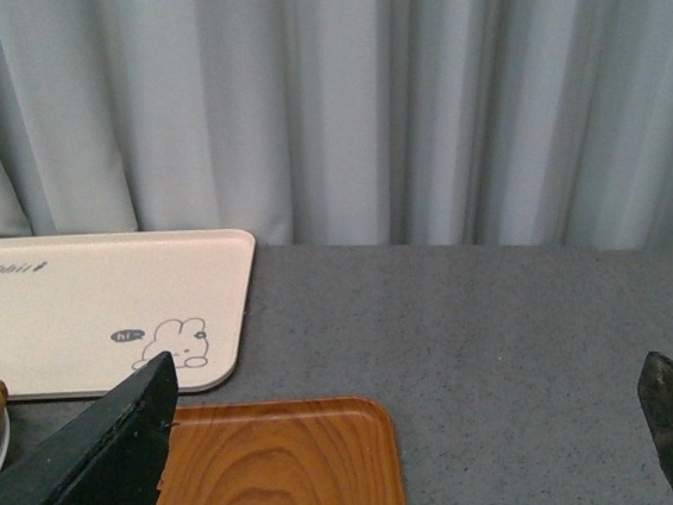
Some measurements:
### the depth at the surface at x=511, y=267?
Approx. 654 millimeters

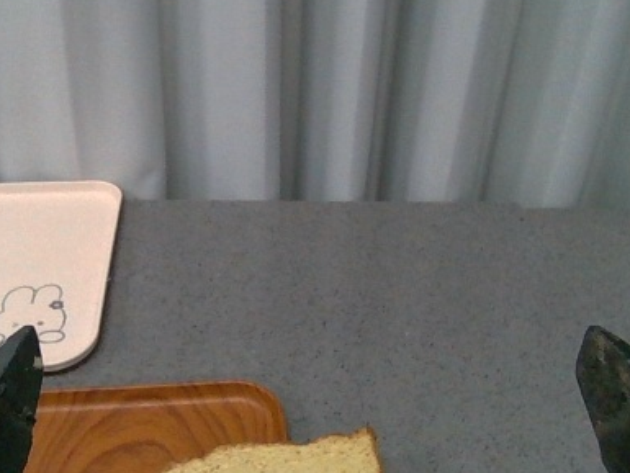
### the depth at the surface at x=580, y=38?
Approx. 648 millimeters

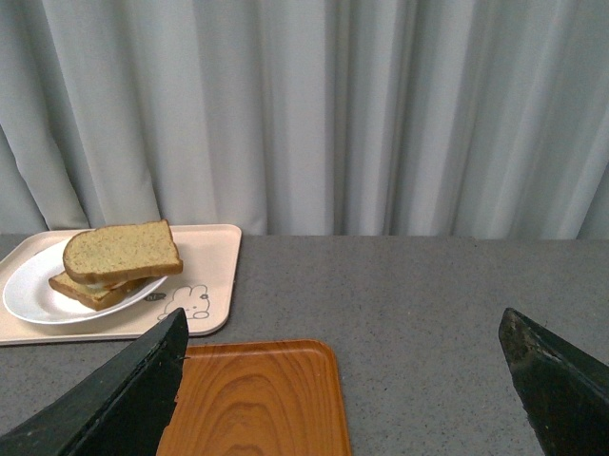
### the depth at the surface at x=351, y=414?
Approx. 382 millimeters

